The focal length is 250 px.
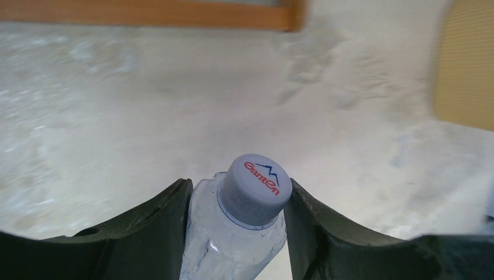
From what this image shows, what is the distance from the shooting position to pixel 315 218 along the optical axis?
8.6 cm

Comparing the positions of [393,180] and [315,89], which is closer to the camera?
[315,89]

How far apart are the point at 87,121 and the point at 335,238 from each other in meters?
0.219

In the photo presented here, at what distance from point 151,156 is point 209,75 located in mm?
96

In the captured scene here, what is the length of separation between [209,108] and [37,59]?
0.139m

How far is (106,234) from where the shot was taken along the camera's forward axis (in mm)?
68

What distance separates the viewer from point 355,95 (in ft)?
1.093

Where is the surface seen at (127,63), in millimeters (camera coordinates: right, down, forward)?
(-105, -67, 212)

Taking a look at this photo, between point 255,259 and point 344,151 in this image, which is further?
point 344,151

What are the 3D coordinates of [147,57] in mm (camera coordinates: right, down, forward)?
(-90, -74, 217)

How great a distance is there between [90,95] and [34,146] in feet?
0.193

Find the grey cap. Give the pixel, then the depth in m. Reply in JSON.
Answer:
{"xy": [256, 186], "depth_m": 0.123}

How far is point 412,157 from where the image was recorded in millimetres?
421

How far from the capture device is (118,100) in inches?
8.49

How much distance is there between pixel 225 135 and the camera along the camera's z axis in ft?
0.874

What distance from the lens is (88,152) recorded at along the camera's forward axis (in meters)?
0.215

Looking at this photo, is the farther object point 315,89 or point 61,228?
point 315,89

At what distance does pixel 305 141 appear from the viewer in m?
0.315
